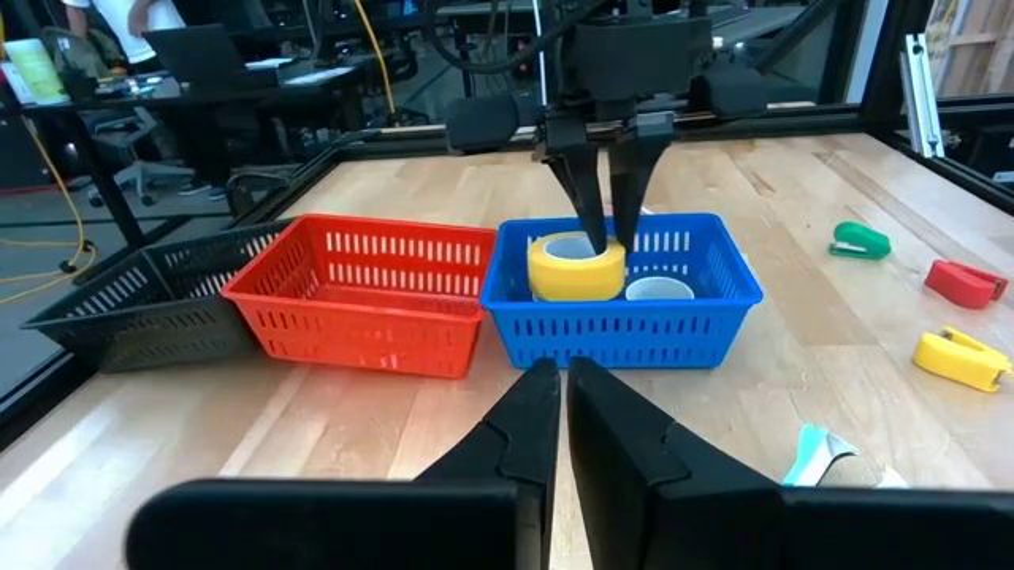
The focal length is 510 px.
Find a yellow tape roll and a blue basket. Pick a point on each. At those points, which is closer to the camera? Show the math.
Yellow tape roll: at (579, 263), depth ~ 32.5 cm
Blue basket: at (618, 309), depth ~ 28.1 cm
Depths: 28.1 < 32.5
Closer: blue basket
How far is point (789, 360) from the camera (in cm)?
31.2
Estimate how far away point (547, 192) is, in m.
0.581
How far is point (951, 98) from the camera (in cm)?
69.3
